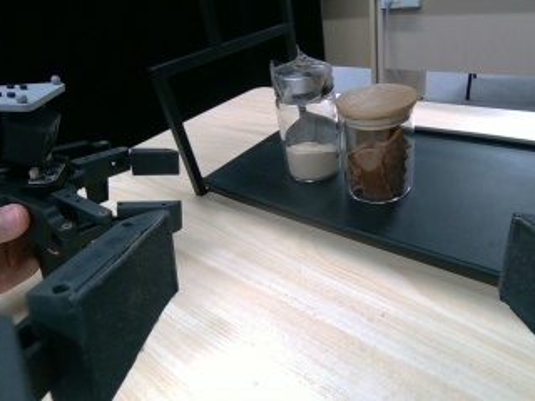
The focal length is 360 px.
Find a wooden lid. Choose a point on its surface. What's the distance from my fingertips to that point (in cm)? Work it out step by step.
Where the fingertips would meet: pixel (330, 228), depth ≈ 11.2 cm
Wooden lid: pixel (380, 101), depth ≈ 29.4 cm
Forward = object depth − fingertip depth = 29.4 − 11.2 = 18.2 cm
Right of the fingertips ≈ 5.5 cm
Down from the fingertips ≈ -9.0 cm
Straight-line distance = √(forward² + right² + down²) = √(18.2² + 5.5² + (-9.0)²) = 21.0 cm
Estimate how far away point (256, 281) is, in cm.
28.2
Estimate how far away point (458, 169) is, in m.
0.352
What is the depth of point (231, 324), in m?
0.252
